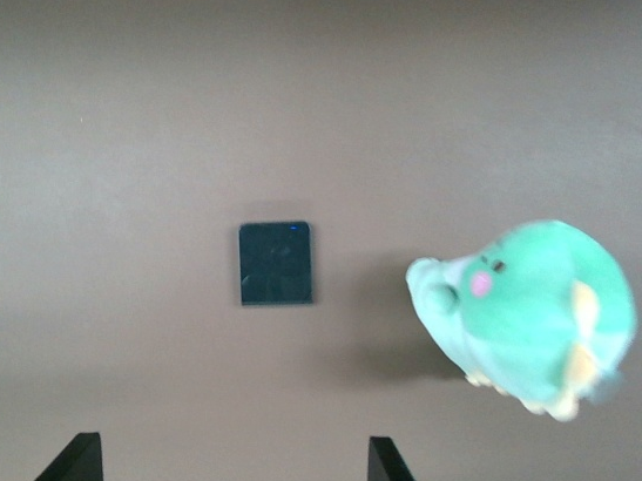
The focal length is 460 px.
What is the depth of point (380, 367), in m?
0.472
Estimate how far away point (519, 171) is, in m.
0.440
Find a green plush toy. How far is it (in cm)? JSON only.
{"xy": [533, 316], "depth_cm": 28.5}
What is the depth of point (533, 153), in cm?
43.7
